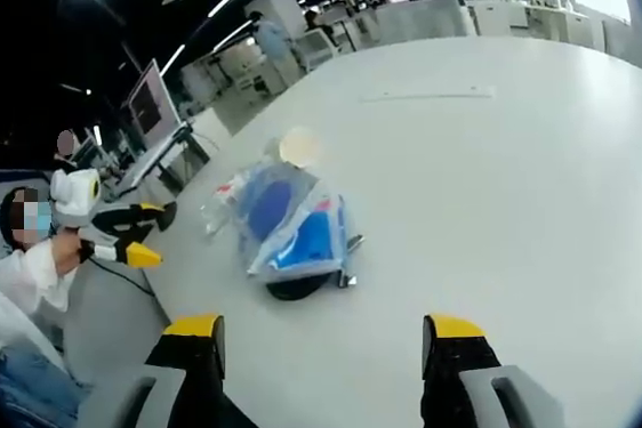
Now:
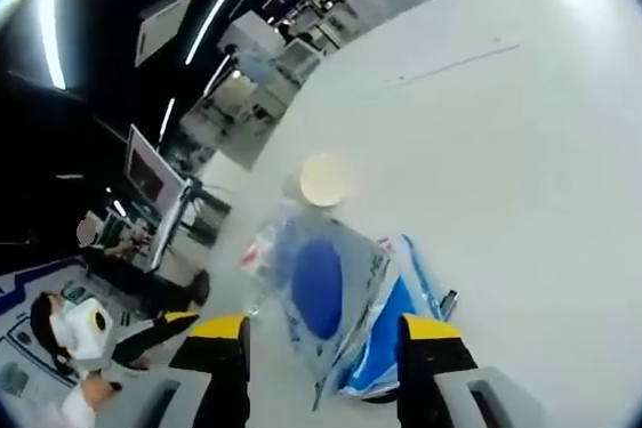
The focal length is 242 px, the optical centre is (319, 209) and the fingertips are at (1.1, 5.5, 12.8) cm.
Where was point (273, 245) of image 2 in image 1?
[245, 184]
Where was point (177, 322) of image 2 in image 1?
[149, 211]
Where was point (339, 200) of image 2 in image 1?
[306, 165]
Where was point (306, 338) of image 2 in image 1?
[250, 248]
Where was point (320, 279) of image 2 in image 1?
[273, 204]
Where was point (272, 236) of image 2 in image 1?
[246, 177]
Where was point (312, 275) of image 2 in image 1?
[268, 202]
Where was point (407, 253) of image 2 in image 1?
[336, 204]
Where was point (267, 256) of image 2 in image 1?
[238, 191]
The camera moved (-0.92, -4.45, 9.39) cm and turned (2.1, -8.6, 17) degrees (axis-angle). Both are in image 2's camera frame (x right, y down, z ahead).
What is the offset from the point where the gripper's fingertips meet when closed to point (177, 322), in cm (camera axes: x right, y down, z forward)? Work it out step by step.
Same point in image 1: (149, 211)
Lens distortion: too large to triangulate
Depth ~ 25.9 cm
Right of the camera ~ -19.2 cm
Down from the camera ~ 15.3 cm
Offset = (right, down, depth) - fingertips = (-19.2, 15.3, 25.9) - (1.1, 5.5, 12.8) = (-20.3, 9.8, 13.1) cm
Between the fingers? no
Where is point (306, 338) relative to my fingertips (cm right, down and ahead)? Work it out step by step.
Same point in image 1: (250, 248)
Lens distortion: too large to triangulate
Depth ~ 18.9 cm
Right of the camera ~ -1.1 cm
Down from the camera ~ 11.3 cm
Offset = (right, down, depth) - fingertips = (-1.1, 11.3, 18.9) - (1.1, 5.5, 12.8) = (-2.2, 5.8, 6.1) cm
Between the fingers? no
